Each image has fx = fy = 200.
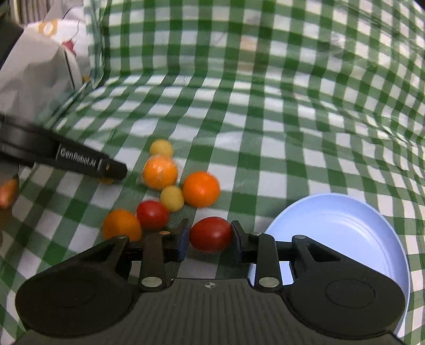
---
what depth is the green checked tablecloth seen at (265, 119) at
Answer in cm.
The range from the camera to the green checked tablecloth seen at (265, 119) is 29.8 cm.
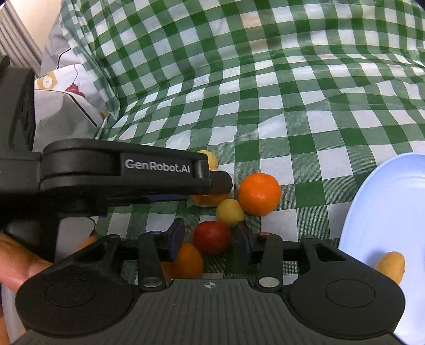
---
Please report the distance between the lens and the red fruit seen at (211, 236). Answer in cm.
The z-distance from the camera to the red fruit seen at (211, 236) is 14.9 cm.
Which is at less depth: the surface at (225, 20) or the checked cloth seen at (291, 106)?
In the depth comparison of the surface at (225, 20) and the checked cloth seen at (291, 106), the closer one is the checked cloth seen at (291, 106).
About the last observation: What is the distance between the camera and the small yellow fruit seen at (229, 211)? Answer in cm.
Seen from the camera, the small yellow fruit seen at (229, 211) lies at a depth of 16.7 cm.
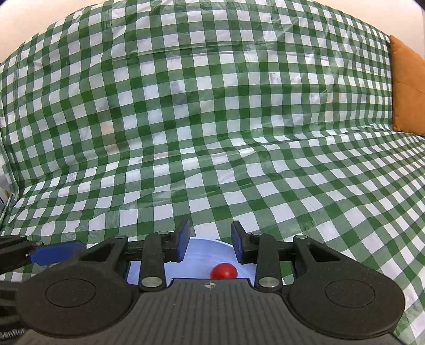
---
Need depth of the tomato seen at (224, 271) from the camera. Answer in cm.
From the viewpoint of this photo, the tomato seen at (224, 271) is 19.1 cm away.
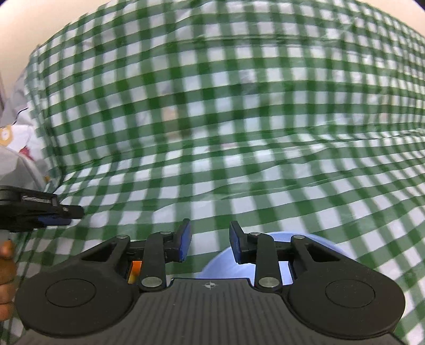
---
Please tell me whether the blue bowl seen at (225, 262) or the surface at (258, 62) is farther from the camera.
Between the blue bowl seen at (225, 262) and the surface at (258, 62), the greater distance from the camera belongs to the surface at (258, 62).
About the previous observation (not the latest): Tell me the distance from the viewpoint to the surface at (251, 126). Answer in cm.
Relative to the camera, the surface at (251, 126) sits at a depth of 48.8 cm.
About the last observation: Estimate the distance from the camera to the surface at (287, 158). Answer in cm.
The depth of the surface at (287, 158) is 36.3 cm.
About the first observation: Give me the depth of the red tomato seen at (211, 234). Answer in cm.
The distance from the camera to the red tomato seen at (211, 234) is 12.6 cm.
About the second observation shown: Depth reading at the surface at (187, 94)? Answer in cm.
The camera sees the surface at (187, 94) at a depth of 32.8 cm.
